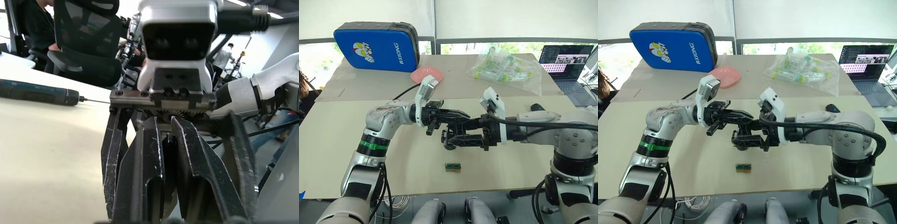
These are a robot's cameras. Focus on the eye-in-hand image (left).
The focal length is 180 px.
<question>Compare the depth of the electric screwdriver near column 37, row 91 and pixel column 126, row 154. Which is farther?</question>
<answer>the electric screwdriver near column 37, row 91</answer>
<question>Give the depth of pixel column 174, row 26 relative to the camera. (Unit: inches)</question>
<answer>3.8 inches</answer>
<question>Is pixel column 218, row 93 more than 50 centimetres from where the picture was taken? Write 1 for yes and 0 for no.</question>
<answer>0</answer>
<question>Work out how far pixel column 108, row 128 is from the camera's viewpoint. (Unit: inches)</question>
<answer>4.6 inches</answer>
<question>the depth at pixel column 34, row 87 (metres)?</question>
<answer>0.405 metres</answer>
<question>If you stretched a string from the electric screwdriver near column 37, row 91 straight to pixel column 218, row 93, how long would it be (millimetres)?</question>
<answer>377 millimetres</answer>
